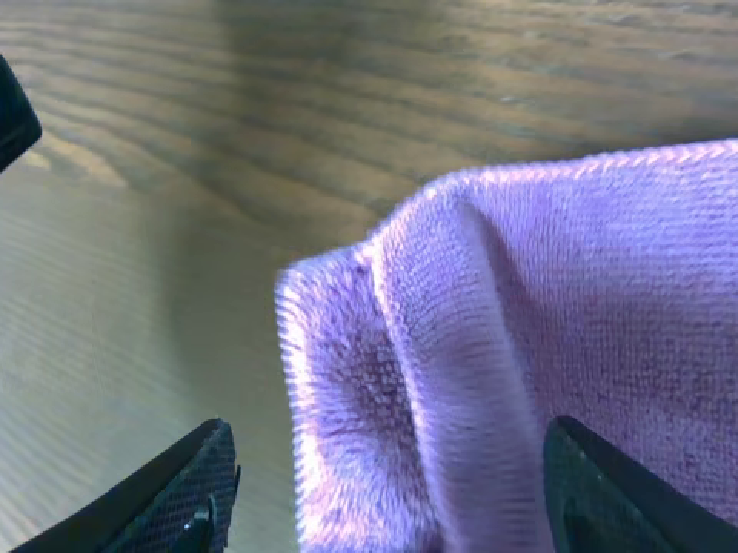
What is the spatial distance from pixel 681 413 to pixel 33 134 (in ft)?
0.542

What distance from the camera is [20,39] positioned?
0.289 metres

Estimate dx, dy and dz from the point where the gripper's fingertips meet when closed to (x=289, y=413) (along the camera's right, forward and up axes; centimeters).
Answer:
(-3.1, 8.8, -1.6)

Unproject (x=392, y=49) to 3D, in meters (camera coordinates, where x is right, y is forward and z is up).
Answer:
(0.009, 0.184, 0.084)

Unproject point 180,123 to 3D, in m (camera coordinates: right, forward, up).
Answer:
(-0.084, 0.225, 0.069)

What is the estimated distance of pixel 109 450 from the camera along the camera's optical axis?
0.714 feet

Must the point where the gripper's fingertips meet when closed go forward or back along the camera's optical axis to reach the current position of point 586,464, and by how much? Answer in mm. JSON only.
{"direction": "back", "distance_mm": 21}

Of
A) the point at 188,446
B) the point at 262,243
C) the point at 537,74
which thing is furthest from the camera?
the point at 262,243

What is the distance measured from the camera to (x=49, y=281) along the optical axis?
0.249 meters

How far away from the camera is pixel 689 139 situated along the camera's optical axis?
13.9 centimetres

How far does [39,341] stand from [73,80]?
13.6 cm

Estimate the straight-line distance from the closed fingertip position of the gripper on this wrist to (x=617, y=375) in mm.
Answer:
76

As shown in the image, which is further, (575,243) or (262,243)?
(262,243)

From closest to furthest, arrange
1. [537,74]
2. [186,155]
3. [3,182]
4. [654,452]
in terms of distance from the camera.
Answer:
[654,452] → [537,74] → [186,155] → [3,182]

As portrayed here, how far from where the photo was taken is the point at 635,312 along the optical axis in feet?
0.428

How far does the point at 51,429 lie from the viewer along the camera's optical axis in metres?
0.235

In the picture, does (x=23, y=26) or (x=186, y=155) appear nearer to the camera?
(x=186, y=155)

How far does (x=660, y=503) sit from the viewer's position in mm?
63

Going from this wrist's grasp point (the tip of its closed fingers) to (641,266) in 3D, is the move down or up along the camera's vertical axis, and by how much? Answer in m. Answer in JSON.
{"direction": "up", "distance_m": 0.037}

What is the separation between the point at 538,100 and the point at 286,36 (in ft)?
0.360

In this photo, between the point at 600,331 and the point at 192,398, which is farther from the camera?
the point at 192,398

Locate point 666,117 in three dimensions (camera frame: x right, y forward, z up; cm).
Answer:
(8.7, 14.2, 4.7)

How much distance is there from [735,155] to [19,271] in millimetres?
307

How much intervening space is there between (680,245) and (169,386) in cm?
19.0

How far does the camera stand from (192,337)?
0.206 meters

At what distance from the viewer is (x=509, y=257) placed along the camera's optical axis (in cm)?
14.1

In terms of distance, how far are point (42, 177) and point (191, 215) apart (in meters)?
0.109
